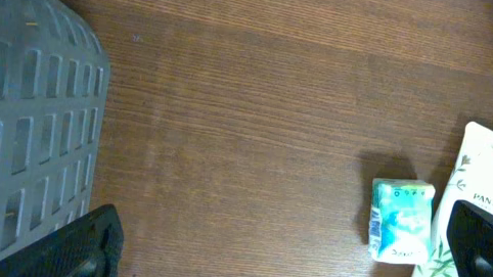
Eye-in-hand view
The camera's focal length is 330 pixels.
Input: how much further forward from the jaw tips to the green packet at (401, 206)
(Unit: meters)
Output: Moving straight along its axis, the tool tip reaches the level of the green packet at (401, 206) after 0.157 m.
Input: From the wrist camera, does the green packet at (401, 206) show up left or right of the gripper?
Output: In the photo, the green packet at (401, 206) is found to the right of the gripper.
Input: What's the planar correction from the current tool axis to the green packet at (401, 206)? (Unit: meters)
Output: The in-plane displacement from the gripper axis to the green packet at (401, 206) amounts to 0.103 m to the right and 0.143 m down.
